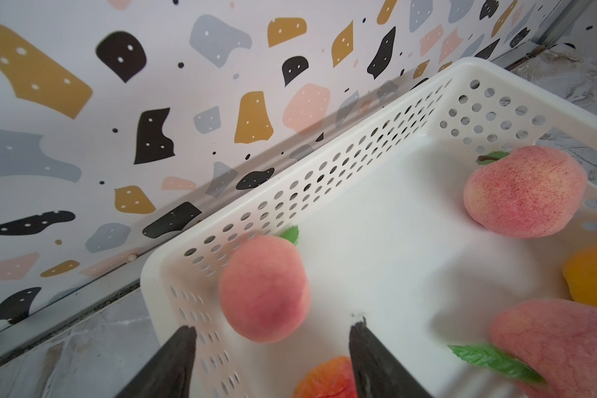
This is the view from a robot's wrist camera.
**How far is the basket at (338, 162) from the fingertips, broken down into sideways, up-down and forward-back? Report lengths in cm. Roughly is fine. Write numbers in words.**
six centimetres to the right / three centimetres up / thirteen centimetres forward

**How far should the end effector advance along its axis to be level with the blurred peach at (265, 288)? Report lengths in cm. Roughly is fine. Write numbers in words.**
four centimetres

